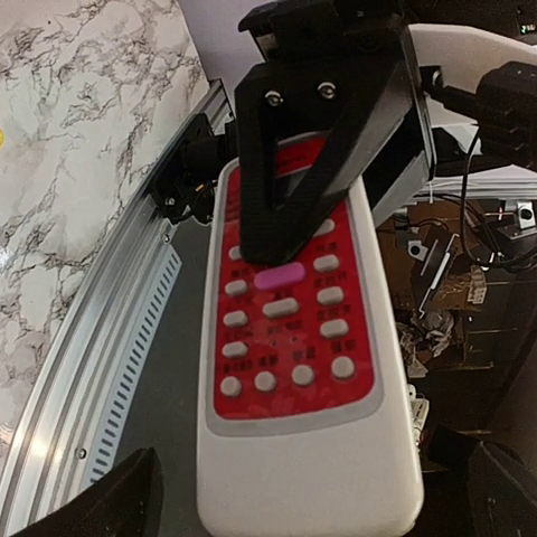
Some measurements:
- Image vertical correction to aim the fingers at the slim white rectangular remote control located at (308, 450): Up.
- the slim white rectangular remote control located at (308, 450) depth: 75 mm.
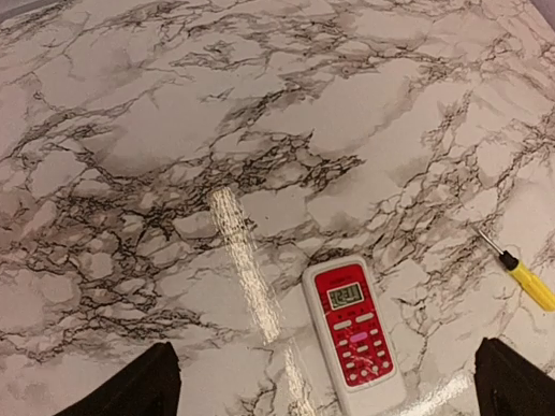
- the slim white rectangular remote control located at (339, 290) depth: 277 mm.
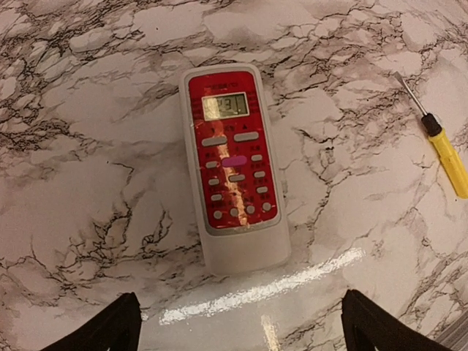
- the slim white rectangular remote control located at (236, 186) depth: 143 mm.
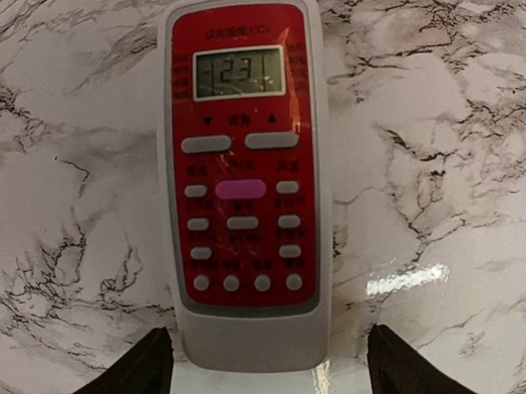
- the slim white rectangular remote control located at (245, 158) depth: 83 mm.
